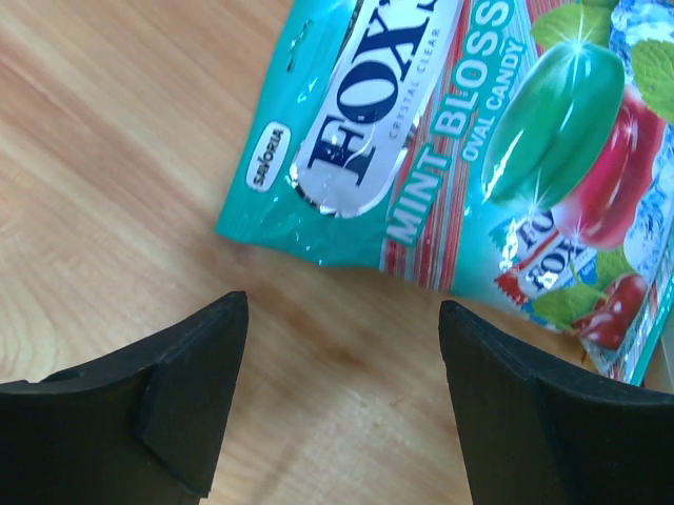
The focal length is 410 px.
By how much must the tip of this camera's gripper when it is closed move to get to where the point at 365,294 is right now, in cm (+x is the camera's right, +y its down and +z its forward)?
(0.9, -0.4, 1.0)

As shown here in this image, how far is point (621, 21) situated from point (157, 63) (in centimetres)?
15.0

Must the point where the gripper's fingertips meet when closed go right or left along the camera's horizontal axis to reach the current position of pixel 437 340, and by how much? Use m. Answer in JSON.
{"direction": "right", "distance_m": 0.038}

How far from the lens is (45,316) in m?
0.142

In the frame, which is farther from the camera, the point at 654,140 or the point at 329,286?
the point at 329,286

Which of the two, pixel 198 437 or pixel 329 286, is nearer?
pixel 198 437

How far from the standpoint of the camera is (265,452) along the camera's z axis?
15.6cm

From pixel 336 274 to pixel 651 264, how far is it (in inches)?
4.01

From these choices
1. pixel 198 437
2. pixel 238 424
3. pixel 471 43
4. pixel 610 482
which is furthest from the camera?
pixel 238 424

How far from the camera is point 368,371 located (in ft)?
0.527

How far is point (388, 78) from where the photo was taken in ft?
0.449

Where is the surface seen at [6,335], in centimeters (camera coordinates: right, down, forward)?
(-11.6, 2.7, 14.0)

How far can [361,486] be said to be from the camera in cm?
16.2

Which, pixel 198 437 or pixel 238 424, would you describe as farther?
pixel 238 424

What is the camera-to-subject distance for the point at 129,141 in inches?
5.64

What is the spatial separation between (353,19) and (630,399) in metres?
0.138

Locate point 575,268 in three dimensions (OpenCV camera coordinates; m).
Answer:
(0.071, 0.004, 0.125)

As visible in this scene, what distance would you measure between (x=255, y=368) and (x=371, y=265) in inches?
2.31

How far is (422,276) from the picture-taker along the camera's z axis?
0.137 m

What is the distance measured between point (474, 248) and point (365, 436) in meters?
0.086

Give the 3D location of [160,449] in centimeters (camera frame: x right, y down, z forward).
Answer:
(-3.7, 3.9, 8.3)

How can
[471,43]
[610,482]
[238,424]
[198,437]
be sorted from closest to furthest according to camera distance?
[610,482], [198,437], [471,43], [238,424]

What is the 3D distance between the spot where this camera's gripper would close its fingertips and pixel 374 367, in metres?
0.030

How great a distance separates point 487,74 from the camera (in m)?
0.126

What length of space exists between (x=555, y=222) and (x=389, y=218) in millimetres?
51

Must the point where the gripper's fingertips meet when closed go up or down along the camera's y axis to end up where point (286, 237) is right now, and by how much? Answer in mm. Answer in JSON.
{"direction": "up", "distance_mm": 25}

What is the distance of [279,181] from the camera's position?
146 mm
